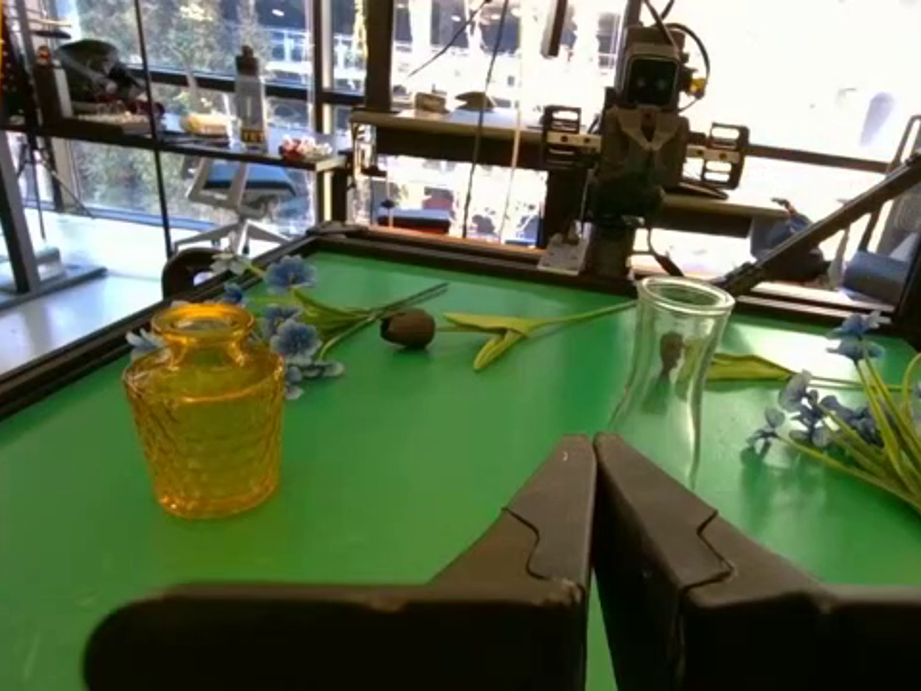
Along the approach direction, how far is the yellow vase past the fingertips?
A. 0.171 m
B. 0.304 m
A
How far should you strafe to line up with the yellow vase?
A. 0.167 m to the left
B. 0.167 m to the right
A
